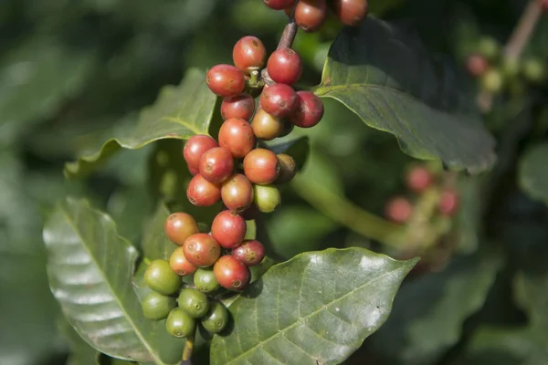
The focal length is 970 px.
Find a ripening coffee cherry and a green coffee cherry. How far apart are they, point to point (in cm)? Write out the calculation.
Ripening coffee cherry: at (237, 137), depth ≈ 37.6 cm
Green coffee cherry: at (162, 277), depth ≈ 38.7 cm
Gap in the image plane ≈ 6.3 cm
Depth gap = 38.7 - 37.6 = 1.1 cm
Distance = sqrt(gap in the image plane^2 + depth gap^2) = sqrt(6.3^2 + 1.1^2) = 6.4 cm
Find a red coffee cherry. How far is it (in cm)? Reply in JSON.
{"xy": [228, 229], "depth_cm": 37.7}
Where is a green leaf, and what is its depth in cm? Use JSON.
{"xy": [406, 96], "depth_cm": 43.9}
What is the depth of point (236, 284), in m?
0.377
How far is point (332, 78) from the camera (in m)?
0.399
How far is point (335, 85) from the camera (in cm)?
39.9
